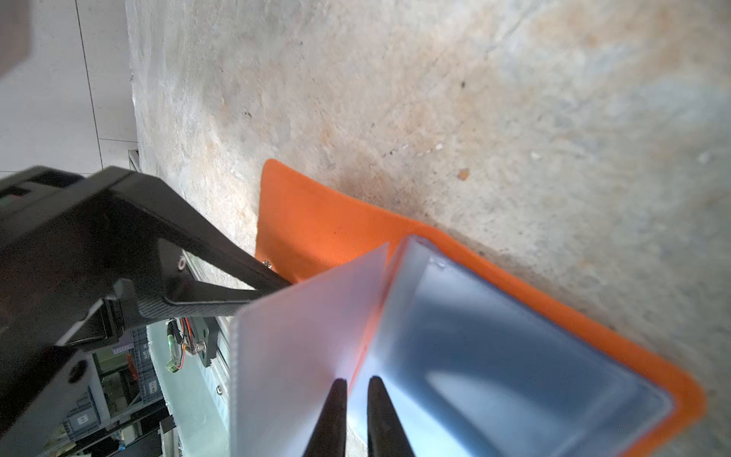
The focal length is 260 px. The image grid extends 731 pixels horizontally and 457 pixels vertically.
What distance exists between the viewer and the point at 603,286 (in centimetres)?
6.4

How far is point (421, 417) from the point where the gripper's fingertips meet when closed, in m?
0.030

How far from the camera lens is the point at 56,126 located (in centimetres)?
40.0

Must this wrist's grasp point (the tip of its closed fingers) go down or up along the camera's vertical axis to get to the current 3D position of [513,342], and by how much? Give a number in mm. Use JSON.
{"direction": "up", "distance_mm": 24}

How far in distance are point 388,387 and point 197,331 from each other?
26.0 centimetres

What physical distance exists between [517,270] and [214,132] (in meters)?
0.229

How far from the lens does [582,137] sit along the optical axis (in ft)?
0.204

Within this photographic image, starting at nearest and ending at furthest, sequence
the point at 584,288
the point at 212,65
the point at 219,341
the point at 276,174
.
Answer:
the point at 584,288, the point at 276,174, the point at 212,65, the point at 219,341

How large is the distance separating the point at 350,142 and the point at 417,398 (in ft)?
0.332

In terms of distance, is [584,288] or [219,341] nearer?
[584,288]

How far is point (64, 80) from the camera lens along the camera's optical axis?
14.96 inches

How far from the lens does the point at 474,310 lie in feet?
0.262

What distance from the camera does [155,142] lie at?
0.338 m

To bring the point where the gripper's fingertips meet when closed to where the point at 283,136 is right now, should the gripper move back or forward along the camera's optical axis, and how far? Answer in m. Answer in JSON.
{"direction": "forward", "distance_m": 0.051}

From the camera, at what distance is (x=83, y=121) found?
16.32 inches

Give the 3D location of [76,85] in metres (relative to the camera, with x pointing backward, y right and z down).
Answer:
(-0.390, -0.420, -0.231)

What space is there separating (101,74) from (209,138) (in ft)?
1.185

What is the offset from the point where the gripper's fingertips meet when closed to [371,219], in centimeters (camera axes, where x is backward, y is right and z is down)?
(-1.3, 0.9, -6.1)

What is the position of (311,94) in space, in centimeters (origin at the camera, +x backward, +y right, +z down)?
(-12.4, -2.0, -6.9)

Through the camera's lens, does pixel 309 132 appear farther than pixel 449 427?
Yes

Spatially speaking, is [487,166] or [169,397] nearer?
[487,166]

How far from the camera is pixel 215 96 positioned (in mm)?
197

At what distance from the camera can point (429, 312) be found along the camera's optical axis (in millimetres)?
90

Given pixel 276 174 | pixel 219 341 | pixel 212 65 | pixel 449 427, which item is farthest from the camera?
pixel 219 341

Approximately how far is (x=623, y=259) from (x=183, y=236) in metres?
0.136

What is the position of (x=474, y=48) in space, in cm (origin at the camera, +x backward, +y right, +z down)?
(-7.5, 3.6, -5.4)

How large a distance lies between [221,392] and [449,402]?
0.284 metres
